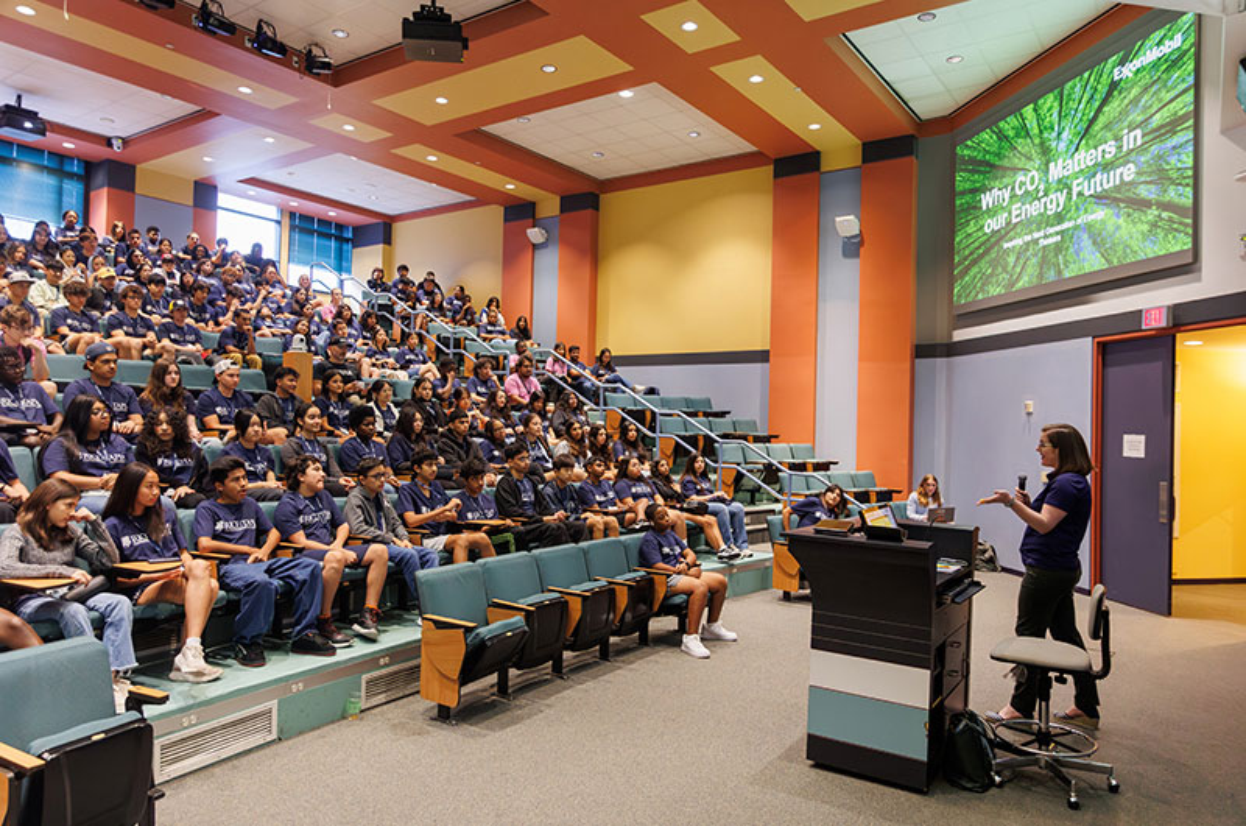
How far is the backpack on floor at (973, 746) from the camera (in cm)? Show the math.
Edges: (966, 709), (970, 792)
Actual span ≈ 33.8 cm
Span in the image = √((970 - 966)² + (792 - 709)²) = 83 px
Focal length ≈ 790 px
Distance = focal length × actual span / span in the image = 790 × 33.8 / 83 = 321.7 cm
